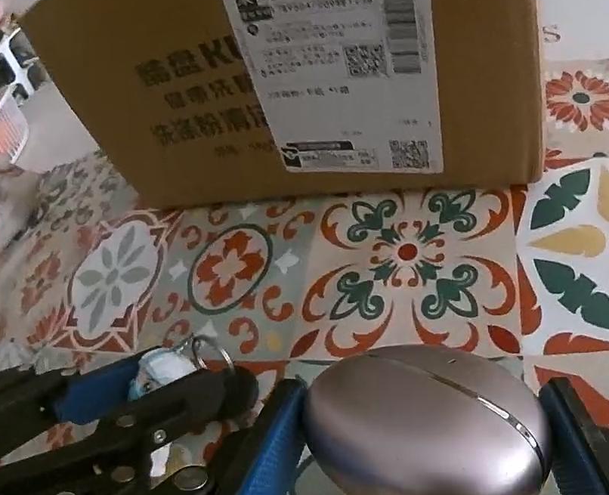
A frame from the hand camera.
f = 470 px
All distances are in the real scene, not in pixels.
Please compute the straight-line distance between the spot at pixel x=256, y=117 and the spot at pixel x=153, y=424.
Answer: I'd say 0.129 m.
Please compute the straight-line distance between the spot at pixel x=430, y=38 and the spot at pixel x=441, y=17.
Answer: I'd say 0.010 m.
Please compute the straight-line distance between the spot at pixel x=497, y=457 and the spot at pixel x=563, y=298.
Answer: I'd say 0.096 m.
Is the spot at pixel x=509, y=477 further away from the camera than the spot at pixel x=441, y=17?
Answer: No.
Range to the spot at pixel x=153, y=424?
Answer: The spot at pixel x=153, y=424 sits about 0.143 m away.
